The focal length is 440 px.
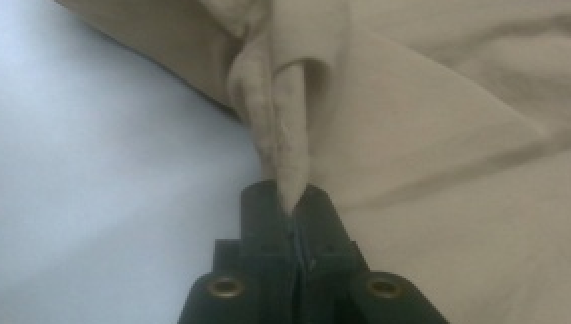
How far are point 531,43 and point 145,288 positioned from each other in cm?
20.2

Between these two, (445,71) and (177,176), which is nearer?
(177,176)

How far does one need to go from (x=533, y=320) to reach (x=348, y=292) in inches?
3.29

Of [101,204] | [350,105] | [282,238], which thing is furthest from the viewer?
[350,105]

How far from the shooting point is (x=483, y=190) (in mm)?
166

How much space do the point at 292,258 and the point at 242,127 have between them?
8.6 cm

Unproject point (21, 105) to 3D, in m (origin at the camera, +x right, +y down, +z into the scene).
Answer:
(-0.096, -0.021, 0.149)

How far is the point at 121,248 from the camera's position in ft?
0.411

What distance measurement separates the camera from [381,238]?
0.140 metres

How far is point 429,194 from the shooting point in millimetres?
158

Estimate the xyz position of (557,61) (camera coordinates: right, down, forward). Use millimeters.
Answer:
(121, -44, 212)

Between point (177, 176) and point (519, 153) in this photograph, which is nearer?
point (177, 176)

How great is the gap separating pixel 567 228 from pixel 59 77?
191mm

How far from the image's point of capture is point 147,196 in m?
0.138

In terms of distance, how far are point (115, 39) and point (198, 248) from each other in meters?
0.093

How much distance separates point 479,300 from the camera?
12.8 cm

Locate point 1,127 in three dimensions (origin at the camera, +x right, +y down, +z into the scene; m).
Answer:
(-0.099, -0.012, 0.142)

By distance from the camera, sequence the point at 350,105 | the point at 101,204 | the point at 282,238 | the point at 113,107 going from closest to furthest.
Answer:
the point at 282,238 < the point at 101,204 < the point at 113,107 < the point at 350,105

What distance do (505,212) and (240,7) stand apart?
4.47 inches

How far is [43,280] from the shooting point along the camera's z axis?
0.115m

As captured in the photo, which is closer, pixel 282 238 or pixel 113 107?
pixel 282 238

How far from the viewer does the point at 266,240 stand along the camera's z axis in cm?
8.3

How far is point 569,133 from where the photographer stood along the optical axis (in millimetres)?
191
